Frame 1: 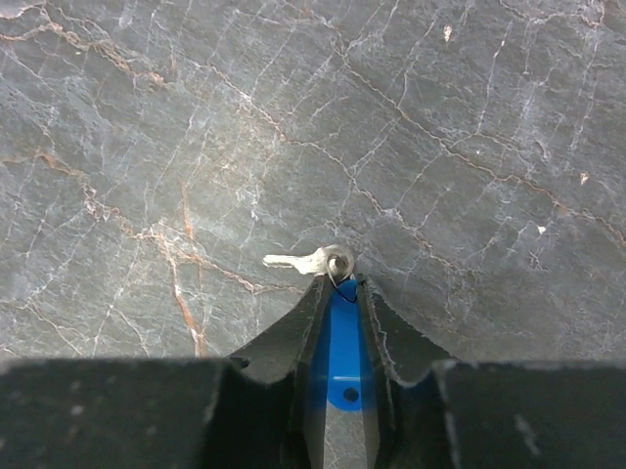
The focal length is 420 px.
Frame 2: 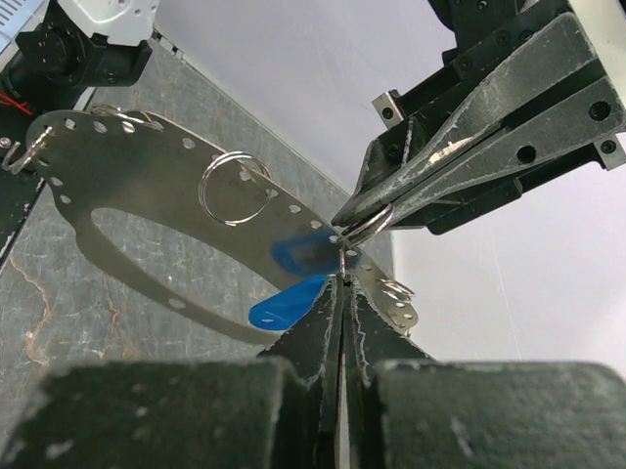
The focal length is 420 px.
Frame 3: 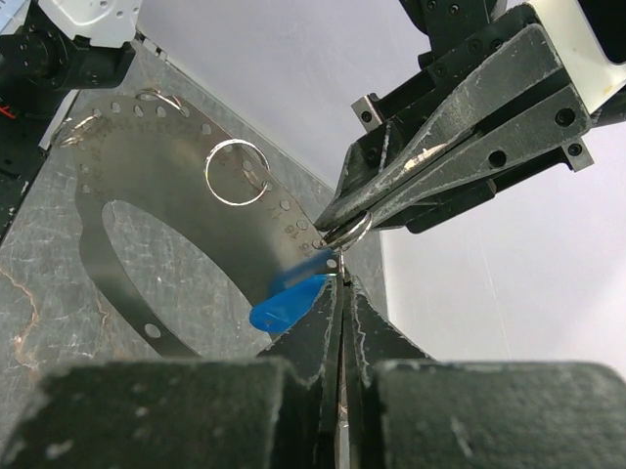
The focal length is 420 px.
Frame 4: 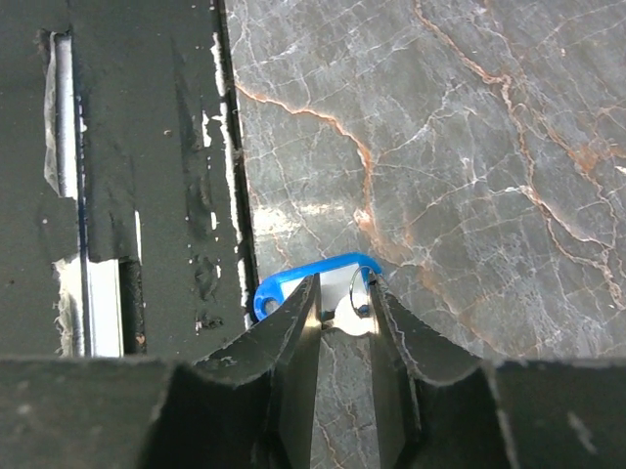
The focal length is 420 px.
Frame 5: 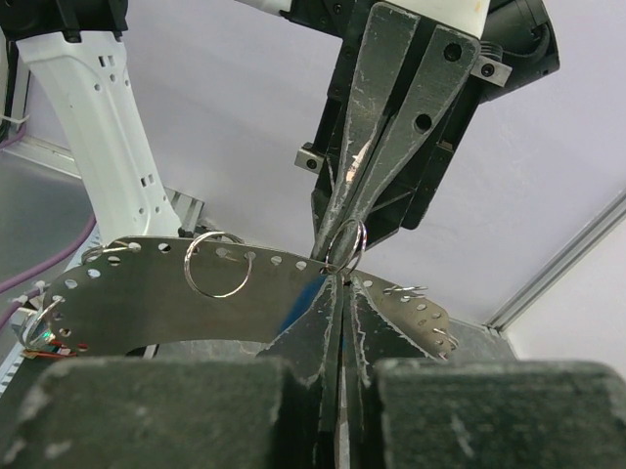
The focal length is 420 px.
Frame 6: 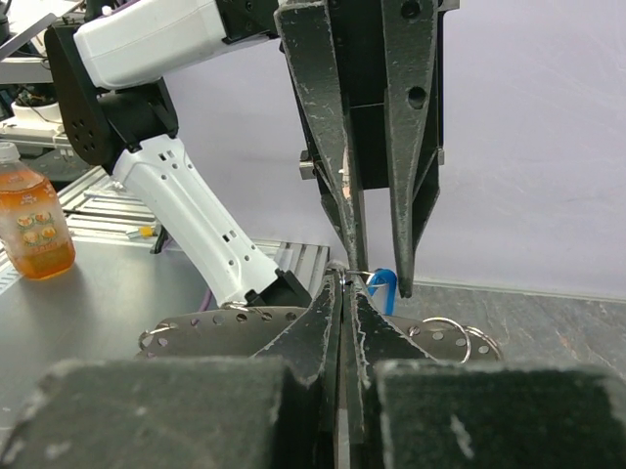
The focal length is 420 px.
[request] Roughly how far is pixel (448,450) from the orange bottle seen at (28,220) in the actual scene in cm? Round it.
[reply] I get 73 centimeters.
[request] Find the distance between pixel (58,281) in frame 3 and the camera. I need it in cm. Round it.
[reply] 45 centimeters.
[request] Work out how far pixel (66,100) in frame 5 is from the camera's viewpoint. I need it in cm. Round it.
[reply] I'd estimate 36 centimeters.
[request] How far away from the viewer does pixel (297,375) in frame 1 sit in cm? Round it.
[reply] I'd say 7 centimeters.
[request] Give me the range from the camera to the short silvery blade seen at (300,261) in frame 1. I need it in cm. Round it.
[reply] I'd estimate 16 centimeters.
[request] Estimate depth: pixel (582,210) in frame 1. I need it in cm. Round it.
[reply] Looks like 15 centimeters.
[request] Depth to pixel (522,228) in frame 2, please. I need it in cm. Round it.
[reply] I'd estimate 86 centimeters.
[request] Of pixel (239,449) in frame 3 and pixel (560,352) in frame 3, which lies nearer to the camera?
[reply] It looks like pixel (239,449) in frame 3 is nearer.
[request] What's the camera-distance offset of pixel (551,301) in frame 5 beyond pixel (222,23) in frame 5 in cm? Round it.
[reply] I'd say 27 centimeters.
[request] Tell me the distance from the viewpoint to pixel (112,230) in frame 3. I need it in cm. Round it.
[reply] It's about 52 centimeters away.
